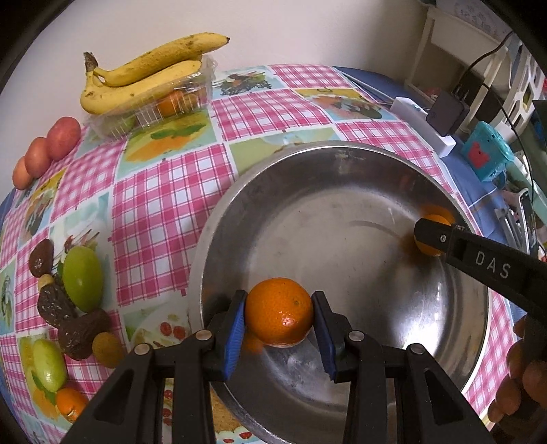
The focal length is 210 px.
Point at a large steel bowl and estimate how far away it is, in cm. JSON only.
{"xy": [325, 216], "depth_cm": 16.2}
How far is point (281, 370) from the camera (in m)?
0.113
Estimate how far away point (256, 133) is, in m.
0.192
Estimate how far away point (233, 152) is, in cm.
17.9
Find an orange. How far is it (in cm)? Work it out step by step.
Pixel: (278, 306)
Endpoints: (244, 311), (312, 311)
Span in the image = 312 - 244 = 68 px
Actual span ≈ 3.5 cm
Depth = focal length × actual span / span in the image = 210 × 3.5 / 68 = 10.8 cm
